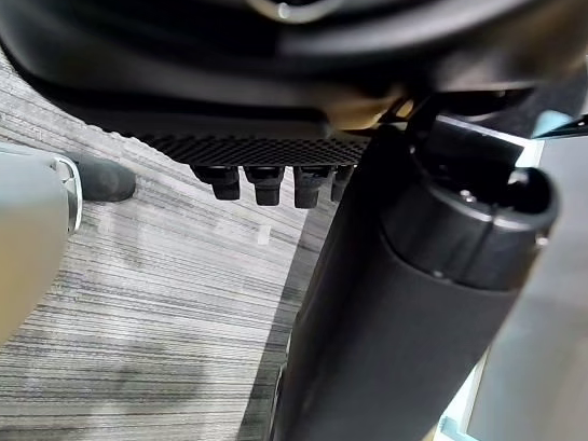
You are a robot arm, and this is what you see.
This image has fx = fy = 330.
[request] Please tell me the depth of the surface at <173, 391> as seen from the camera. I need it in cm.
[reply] 57.4 centimetres
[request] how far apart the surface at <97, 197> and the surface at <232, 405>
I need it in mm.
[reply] 466 millimetres
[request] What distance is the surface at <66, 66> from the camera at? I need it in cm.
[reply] 4.9 centimetres
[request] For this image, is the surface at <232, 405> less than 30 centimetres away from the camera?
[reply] no
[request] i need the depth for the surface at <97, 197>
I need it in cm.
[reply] 48.7 centimetres
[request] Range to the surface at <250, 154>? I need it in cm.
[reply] 9.6 centimetres
